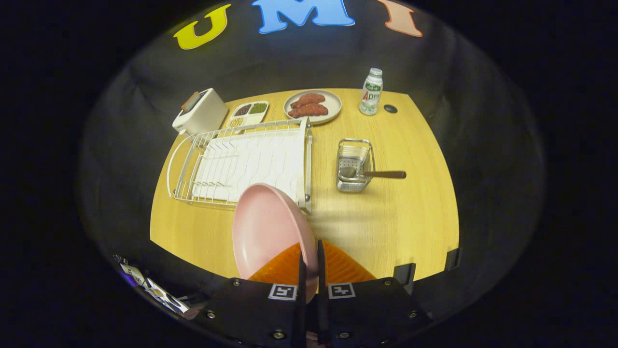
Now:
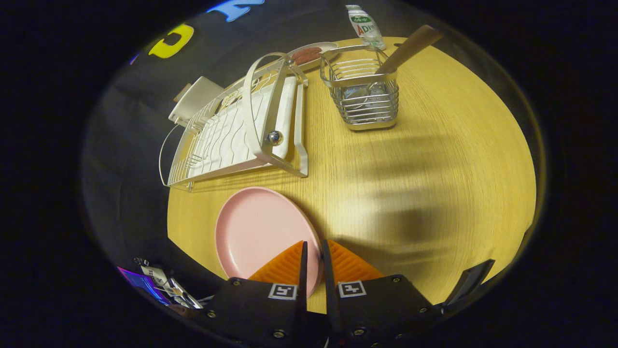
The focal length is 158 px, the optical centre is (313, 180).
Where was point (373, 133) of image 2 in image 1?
[350, 194]
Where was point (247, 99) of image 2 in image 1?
[299, 177]
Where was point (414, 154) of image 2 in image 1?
[368, 210]
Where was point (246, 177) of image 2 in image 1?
hidden
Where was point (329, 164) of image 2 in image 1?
[323, 209]
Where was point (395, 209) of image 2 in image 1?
[355, 235]
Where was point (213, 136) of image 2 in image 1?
[221, 160]
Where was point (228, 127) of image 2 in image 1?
[239, 158]
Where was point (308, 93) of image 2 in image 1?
[312, 152]
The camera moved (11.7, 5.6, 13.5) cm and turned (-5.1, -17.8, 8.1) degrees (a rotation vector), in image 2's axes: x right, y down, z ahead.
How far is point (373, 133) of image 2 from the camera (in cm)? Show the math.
In image 1: (350, 194)
Lens distortion: too large to triangulate
Depth by eye: about 17.7 cm
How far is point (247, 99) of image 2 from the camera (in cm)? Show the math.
In image 1: (299, 177)
Lens distortion: too large to triangulate
Depth by eye: about 12.0 cm
